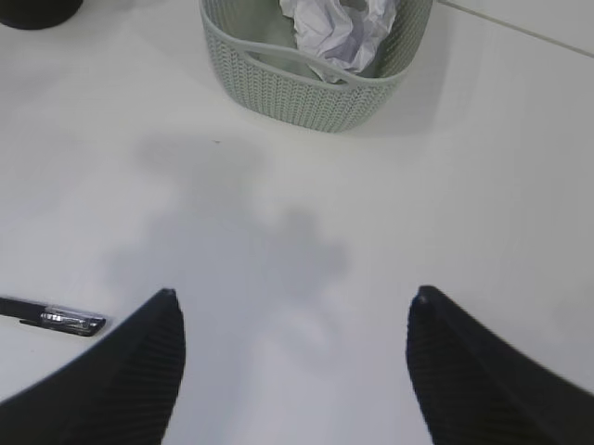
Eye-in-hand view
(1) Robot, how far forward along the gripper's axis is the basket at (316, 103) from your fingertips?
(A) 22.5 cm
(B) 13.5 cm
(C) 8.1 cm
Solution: (A) 22.5 cm
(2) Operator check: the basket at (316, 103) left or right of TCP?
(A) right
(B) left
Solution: (A) right
